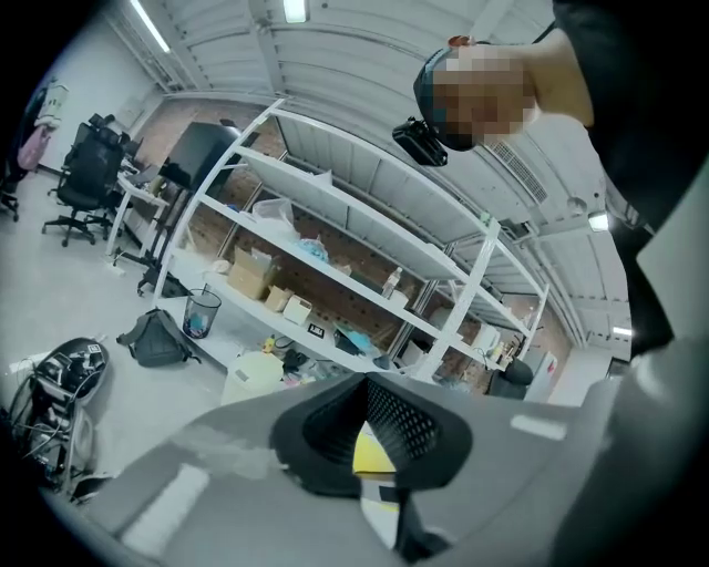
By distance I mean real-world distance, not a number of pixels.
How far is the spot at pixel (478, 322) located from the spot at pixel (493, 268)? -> ~0.70m
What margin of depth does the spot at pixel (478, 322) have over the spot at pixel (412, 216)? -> ~0.25m
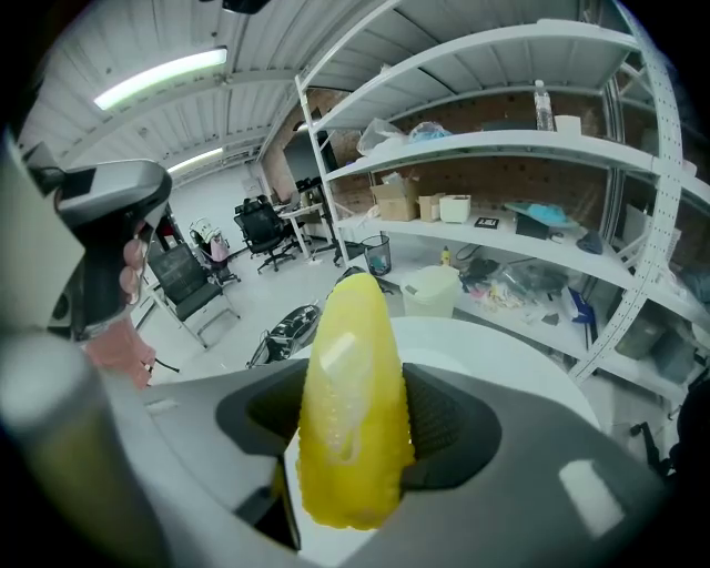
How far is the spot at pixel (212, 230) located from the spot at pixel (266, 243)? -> ~0.83m
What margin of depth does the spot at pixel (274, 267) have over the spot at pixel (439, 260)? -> ~1.29m
